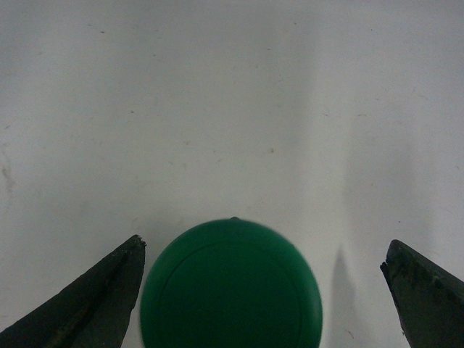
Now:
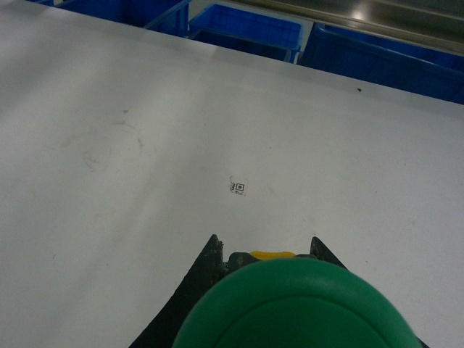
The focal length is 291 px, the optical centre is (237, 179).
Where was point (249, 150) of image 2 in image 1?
[225, 163]
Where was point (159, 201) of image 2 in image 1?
hidden
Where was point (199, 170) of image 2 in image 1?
[126, 231]
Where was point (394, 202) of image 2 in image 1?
out of view
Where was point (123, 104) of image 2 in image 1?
out of view
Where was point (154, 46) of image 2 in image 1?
out of view
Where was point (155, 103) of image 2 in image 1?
[30, 72]
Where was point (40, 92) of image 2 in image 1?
out of view
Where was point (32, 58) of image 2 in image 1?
out of view
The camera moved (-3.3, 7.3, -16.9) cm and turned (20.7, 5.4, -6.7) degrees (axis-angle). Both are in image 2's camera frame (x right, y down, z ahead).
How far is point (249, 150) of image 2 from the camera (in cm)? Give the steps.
Same point in image 1: (225, 163)
Lens distortion: small
Without the rotation = (225, 163) rotated by (-20.7, -5.4, 6.7) degrees = (192, 268)
Parallax in y = 268 - 150 = 118 px
Pixels from centre = 268 - 179 = 89 px
Depth = (focal length * move down - pixels from centre * move ahead) / parallax = (291 * 7.3 - 89 * (-16.9)) / 118 = (2124.3 - (-1504.1)) / 118 = 3628.4 / 118 = 30.7 cm
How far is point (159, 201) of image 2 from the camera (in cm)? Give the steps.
Same point in image 1: hidden, so can't triangulate
Depth ~ 26.0 cm
